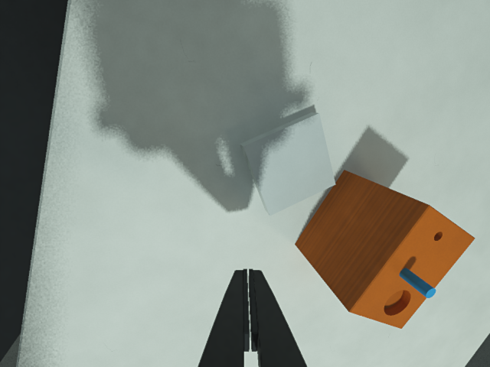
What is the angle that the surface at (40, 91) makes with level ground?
90 degrees

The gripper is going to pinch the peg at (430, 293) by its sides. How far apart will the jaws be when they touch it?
0.6 cm

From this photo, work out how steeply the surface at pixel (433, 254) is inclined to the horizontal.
0 degrees

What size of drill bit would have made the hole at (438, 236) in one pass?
0.6 cm

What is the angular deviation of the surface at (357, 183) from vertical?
0 degrees

